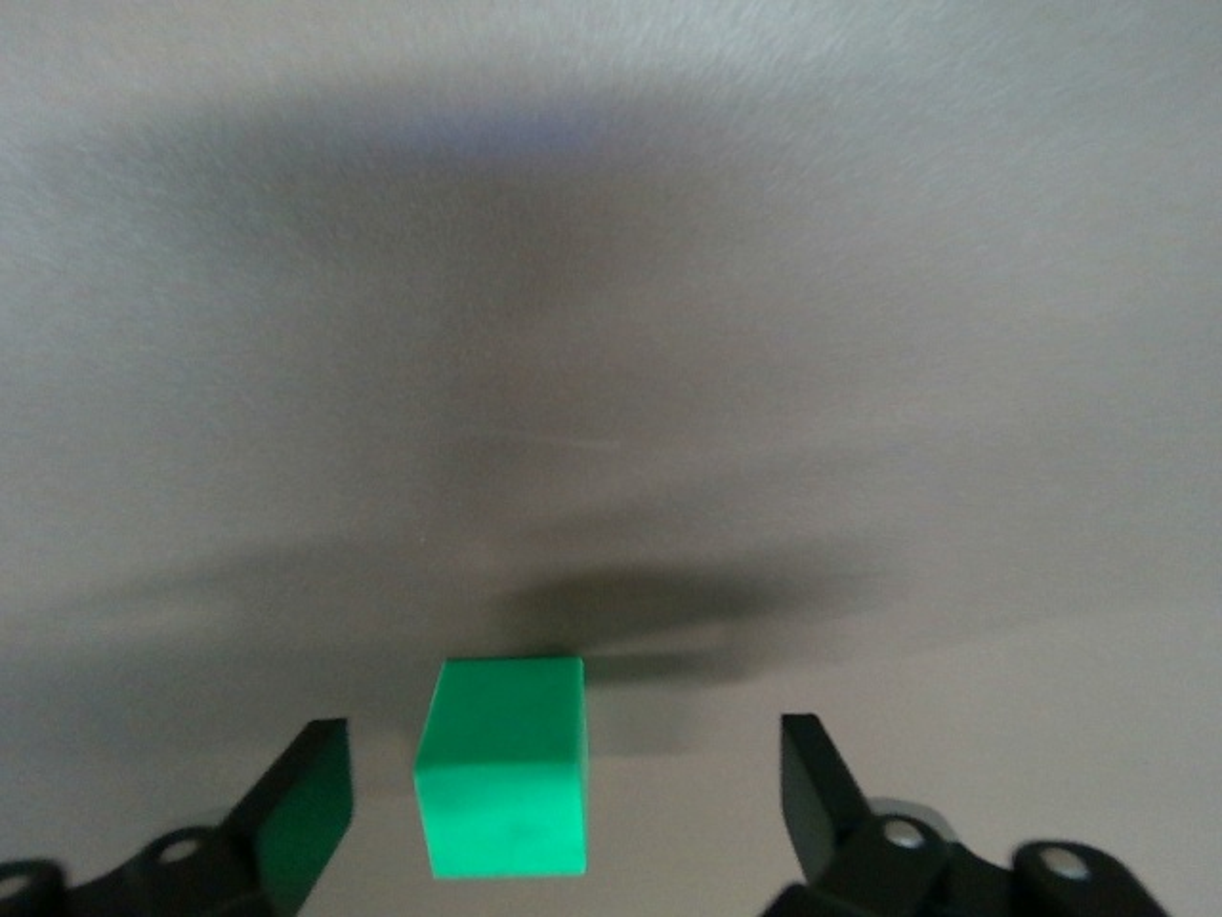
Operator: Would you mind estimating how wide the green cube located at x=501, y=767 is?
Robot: Around 3.6 centimetres across.
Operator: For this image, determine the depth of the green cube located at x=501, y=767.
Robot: That's 15.6 centimetres.
